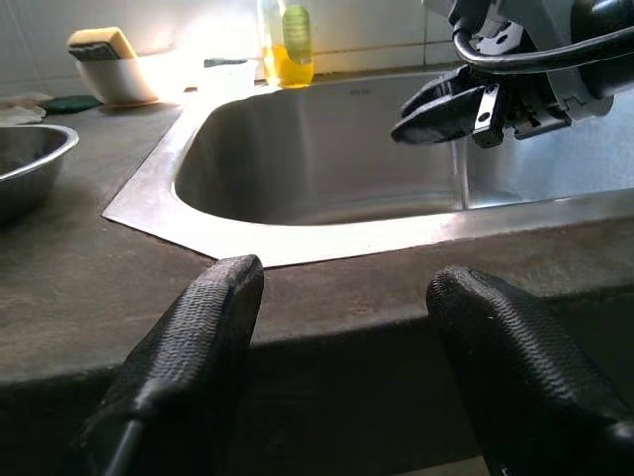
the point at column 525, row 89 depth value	8in
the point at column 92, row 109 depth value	20in
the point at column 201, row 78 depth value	20in
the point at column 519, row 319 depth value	3in
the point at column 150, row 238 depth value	7in
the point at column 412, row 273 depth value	5in
